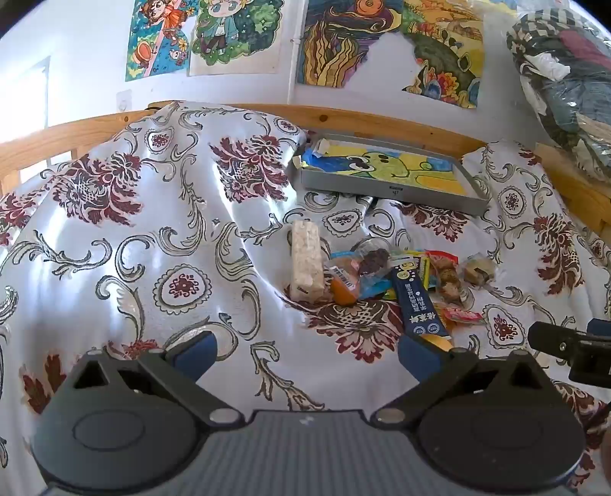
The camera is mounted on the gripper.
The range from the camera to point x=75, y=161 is 26.9 centimeters.
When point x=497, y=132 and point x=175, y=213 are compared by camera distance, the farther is point x=497, y=132.
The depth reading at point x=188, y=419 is 5.5 centimeters.
